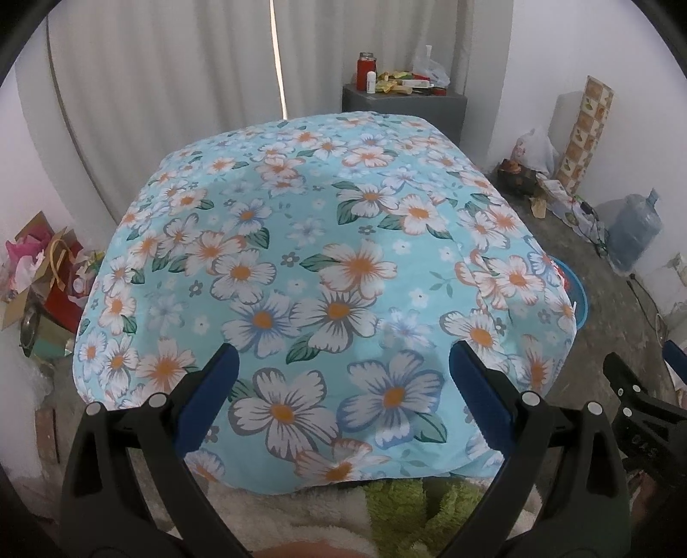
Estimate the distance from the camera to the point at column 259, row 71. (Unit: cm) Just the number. 82.5
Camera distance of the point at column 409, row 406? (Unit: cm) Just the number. 15.9
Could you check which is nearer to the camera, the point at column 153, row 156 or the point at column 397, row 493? point at column 397, row 493
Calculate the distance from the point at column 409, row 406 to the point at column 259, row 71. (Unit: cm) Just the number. 121.9
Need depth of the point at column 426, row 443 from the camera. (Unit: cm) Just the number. 14.7
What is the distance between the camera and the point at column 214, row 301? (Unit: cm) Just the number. 22.2
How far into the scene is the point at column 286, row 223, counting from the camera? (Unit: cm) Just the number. 28.2
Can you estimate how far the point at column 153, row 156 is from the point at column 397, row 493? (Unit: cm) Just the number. 143.1
